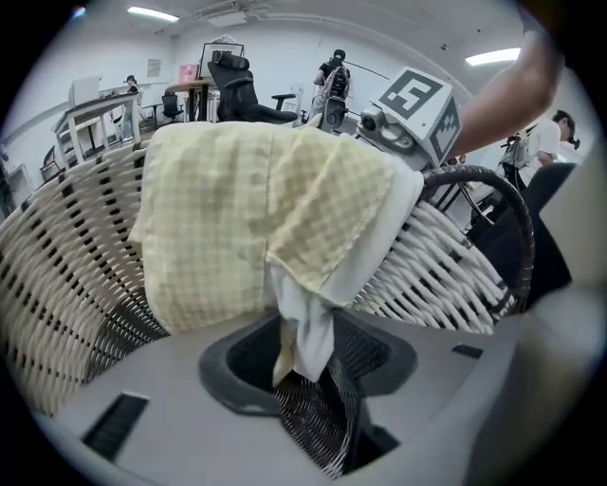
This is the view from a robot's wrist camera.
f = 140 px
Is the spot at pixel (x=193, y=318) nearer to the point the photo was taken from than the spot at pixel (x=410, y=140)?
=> Yes
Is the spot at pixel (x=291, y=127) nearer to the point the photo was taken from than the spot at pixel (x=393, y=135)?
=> No
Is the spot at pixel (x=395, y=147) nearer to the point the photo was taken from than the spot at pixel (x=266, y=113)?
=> Yes
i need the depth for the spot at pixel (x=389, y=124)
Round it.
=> 12 centimetres
